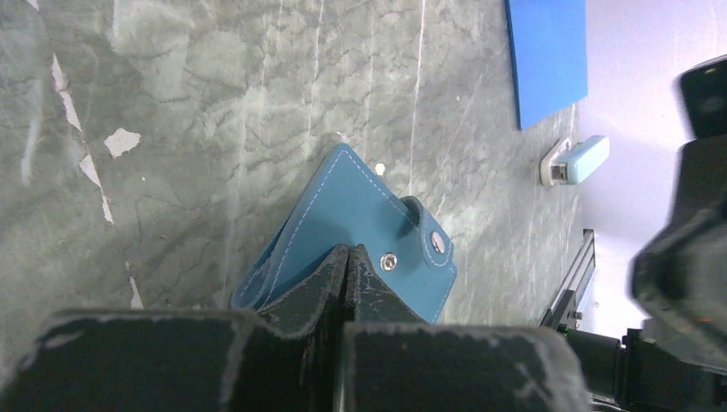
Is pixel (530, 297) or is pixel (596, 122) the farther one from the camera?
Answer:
pixel (596, 122)
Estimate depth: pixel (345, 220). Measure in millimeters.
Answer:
148
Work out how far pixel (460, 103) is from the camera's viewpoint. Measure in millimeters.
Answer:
249
